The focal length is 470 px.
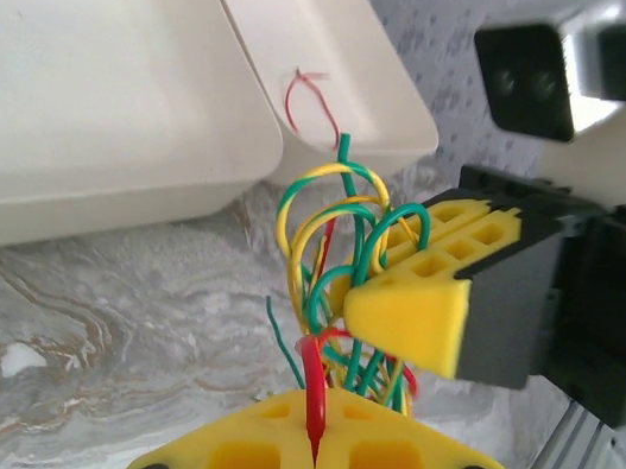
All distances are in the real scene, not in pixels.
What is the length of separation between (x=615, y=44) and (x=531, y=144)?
1.915 feet

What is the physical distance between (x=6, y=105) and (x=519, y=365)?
0.343m

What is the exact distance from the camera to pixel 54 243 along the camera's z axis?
293mm

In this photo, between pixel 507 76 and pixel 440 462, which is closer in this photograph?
pixel 440 462

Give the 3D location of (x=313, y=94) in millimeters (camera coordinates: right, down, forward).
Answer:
(0, -165, 553)

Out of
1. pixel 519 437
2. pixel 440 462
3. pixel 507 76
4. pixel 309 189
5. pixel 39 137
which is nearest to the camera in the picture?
pixel 440 462

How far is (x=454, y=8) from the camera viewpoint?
2.322 ft

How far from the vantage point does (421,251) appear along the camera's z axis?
0.158 m

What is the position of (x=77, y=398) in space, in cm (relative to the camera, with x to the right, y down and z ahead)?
(-13.5, 9.4, 26.3)

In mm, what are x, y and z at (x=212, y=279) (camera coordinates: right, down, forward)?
(-77, 35, 356)

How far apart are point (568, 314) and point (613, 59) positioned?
0.274 ft

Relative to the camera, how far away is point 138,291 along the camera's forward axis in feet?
1.033

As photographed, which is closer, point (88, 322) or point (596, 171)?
point (596, 171)

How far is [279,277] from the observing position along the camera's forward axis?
0.401m

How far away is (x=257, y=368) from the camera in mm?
346

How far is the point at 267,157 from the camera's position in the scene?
355 millimetres

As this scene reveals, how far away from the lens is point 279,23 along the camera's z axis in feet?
1.895

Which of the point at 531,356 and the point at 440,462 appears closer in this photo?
the point at 440,462

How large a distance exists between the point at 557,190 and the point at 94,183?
289 mm

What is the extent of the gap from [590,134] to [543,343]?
0.253 feet

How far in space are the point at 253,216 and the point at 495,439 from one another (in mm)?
348

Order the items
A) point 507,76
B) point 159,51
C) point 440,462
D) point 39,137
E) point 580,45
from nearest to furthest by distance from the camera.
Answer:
1. point 440,462
2. point 580,45
3. point 507,76
4. point 39,137
5. point 159,51

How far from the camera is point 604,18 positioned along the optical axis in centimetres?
13.7
